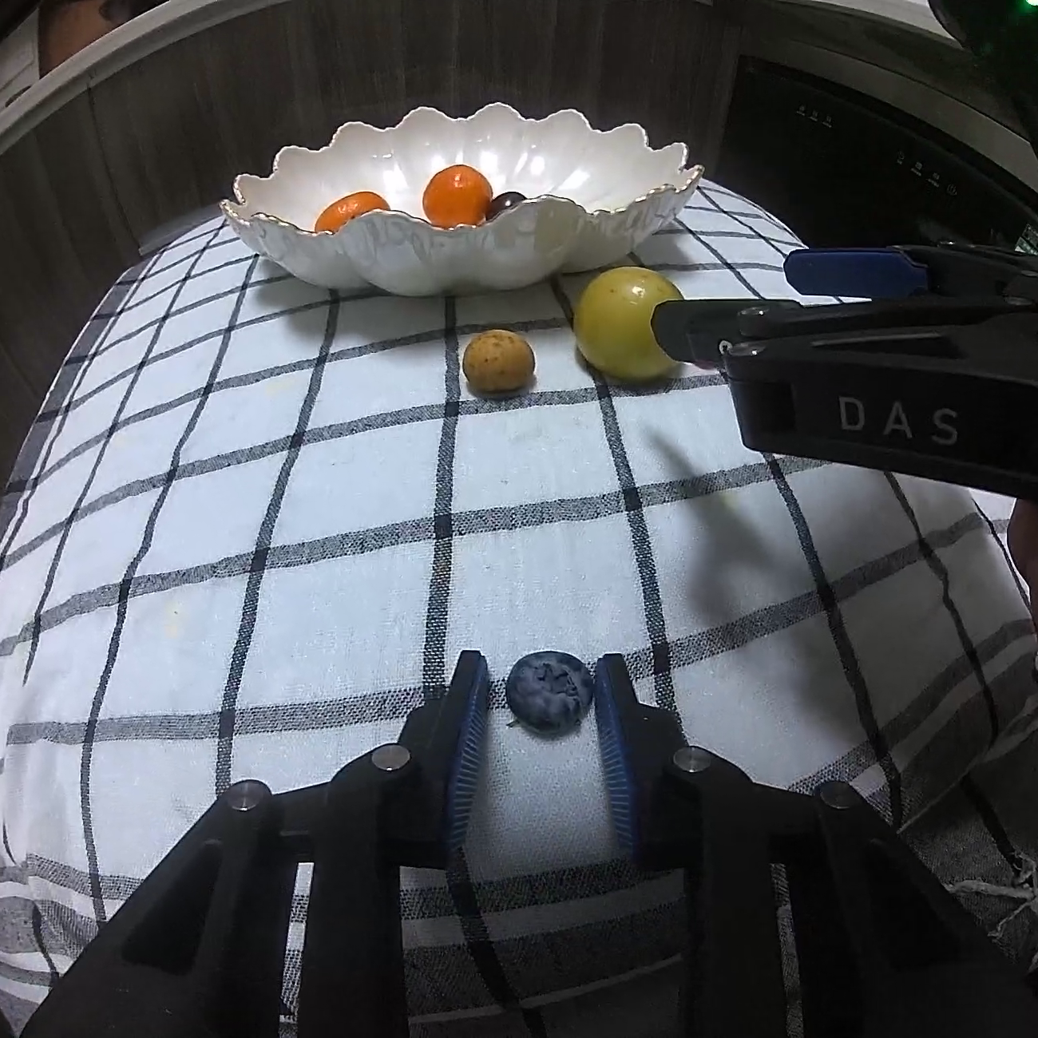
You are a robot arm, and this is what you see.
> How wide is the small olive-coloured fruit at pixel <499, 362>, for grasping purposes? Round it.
3 cm
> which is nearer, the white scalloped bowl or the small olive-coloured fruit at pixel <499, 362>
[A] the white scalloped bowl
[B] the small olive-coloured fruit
B
